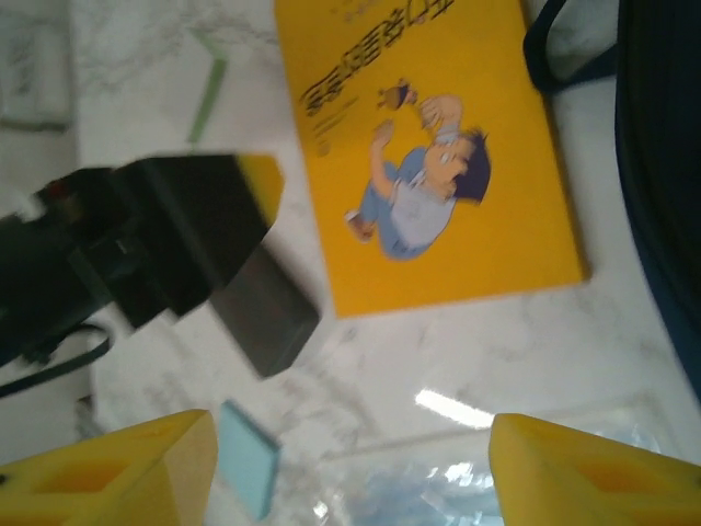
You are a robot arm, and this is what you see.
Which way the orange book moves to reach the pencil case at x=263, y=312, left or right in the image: left.
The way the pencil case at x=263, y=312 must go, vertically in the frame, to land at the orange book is up.
